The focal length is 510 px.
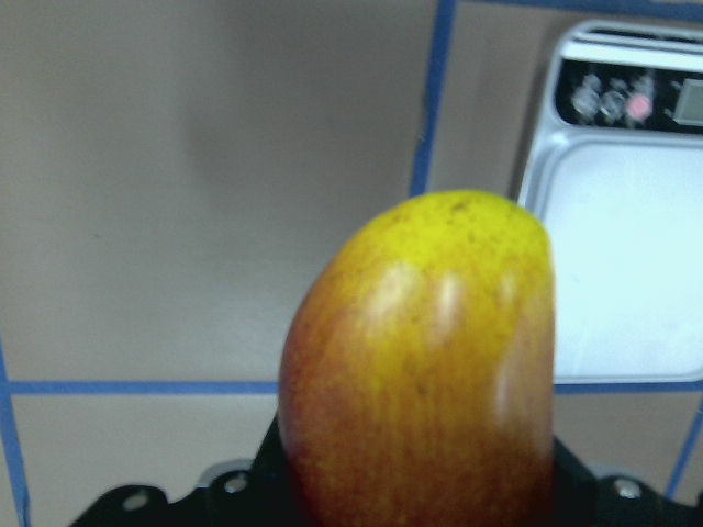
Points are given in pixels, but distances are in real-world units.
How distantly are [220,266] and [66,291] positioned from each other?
8.5cm

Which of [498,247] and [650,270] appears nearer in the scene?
[498,247]

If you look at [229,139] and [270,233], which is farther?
[270,233]

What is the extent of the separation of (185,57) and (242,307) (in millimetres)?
138

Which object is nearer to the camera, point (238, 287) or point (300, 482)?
point (300, 482)

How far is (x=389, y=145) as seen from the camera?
277 mm

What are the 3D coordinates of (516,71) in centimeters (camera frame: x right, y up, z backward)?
(8.6, 10.3, -27.1)

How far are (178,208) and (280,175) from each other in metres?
0.058

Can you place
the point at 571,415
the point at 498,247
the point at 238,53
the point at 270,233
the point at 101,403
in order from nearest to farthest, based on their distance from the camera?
the point at 498,247, the point at 238,53, the point at 270,233, the point at 101,403, the point at 571,415

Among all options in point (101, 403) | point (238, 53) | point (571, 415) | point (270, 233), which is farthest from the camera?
point (571, 415)

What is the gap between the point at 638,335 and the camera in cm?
30.1

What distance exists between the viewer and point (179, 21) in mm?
242

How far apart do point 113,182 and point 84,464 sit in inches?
7.38

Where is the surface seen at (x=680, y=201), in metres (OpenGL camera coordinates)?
(0.175, 0.034, -0.273)

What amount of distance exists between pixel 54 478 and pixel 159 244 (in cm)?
17.8

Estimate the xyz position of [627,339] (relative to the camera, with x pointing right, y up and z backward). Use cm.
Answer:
(16.2, -4.4, -30.1)

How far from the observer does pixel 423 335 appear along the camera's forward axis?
0.096 m

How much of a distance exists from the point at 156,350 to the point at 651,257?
0.289 metres

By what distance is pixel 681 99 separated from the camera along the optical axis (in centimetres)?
26.6

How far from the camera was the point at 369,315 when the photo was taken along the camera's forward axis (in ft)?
0.325

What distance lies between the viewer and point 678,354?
310mm

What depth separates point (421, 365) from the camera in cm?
9.6

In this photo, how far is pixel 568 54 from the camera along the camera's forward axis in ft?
0.823
